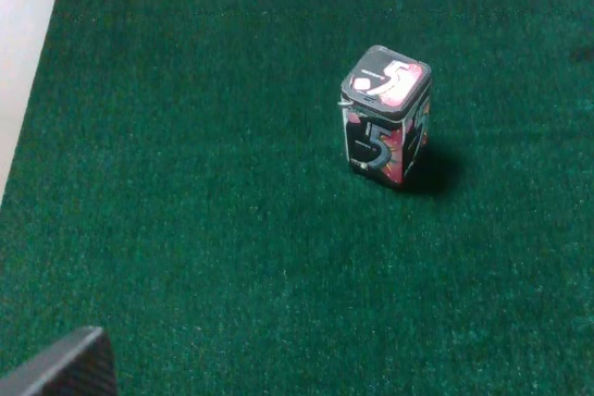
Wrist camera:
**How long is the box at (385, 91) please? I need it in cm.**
My estimate is 8 cm.

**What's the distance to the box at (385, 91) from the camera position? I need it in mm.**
It's 376 mm away.

